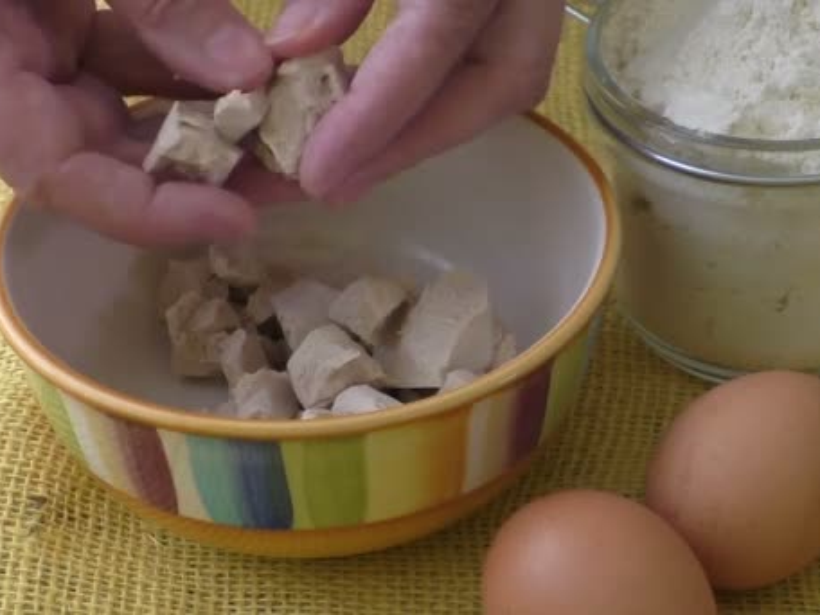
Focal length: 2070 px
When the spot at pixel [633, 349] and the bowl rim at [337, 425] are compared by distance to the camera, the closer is the bowl rim at [337, 425].
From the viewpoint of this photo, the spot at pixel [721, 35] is 59 cm away.
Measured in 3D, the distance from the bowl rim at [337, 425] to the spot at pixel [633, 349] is 16 cm.
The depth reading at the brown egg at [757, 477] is 51 cm.
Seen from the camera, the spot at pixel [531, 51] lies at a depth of 55 cm.
